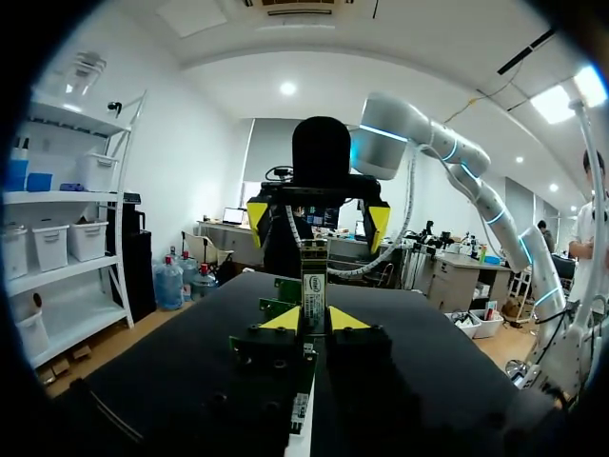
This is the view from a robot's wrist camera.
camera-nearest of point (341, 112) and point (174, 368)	point (174, 368)
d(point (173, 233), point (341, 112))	9.3ft
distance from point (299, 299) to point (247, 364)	0.7ft
